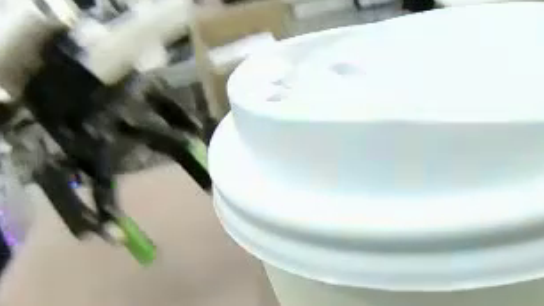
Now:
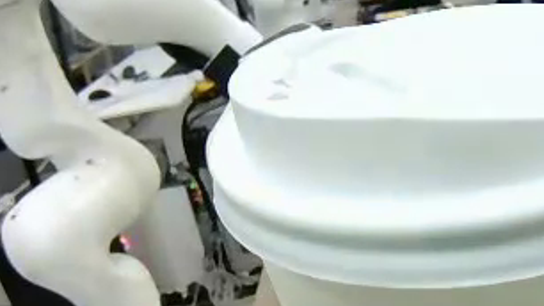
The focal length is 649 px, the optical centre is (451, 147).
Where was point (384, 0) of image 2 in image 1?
out of view
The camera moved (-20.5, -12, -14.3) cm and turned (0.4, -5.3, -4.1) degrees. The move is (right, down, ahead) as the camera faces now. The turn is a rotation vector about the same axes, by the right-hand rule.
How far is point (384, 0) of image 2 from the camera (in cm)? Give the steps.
Match in image 1: out of view, so can't triangulate
Depth ≈ 239.6 cm
